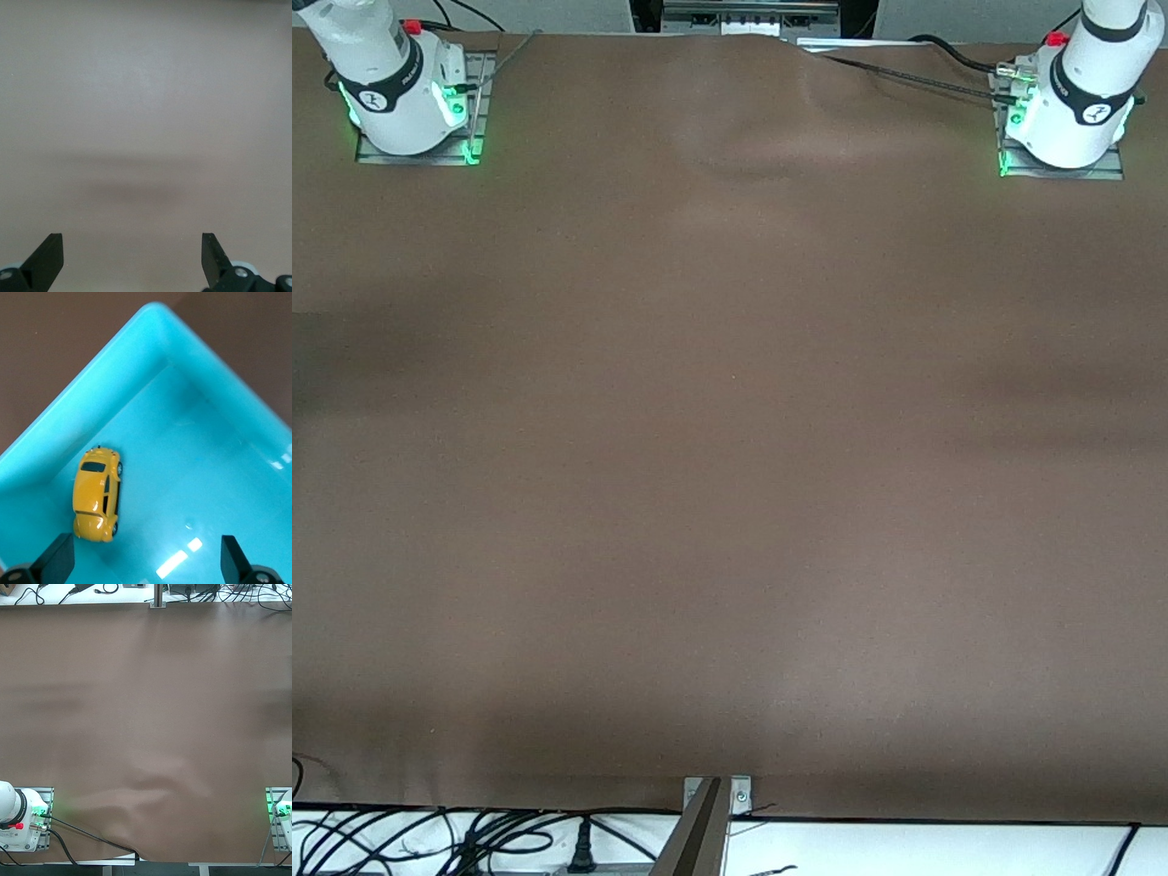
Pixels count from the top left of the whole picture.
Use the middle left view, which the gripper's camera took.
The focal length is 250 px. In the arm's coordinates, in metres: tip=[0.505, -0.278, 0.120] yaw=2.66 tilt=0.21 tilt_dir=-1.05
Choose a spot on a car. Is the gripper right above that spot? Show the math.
Car: pixel (95, 495)
Going straight down, the gripper lands at: (175, 501)
Offset right in the picture: about -0.081 m
Offset up in the picture: about 0.012 m
Picture right, in the arm's axes = (cos(yaw), sin(yaw)) = (cos(2.66), sin(2.66)) = (-0.886, 0.463)
Picture up, in the arm's axes = (-sin(yaw), cos(yaw)) = (-0.463, -0.886)
Move = offset right * picture right + offset up * picture up = -0.081 * (-0.886, 0.463) + 0.012 * (-0.463, -0.886) = (0.066, -0.048) m
New position = tip + move = (0.505, -0.278) + (0.066, -0.048) = (0.571, -0.326) m
Length of the move = sqrt(0.066^2 + (-0.048)^2) = 0.082 m
Lined up (within 0.02 m)? 0.082 >= 0.02, so no
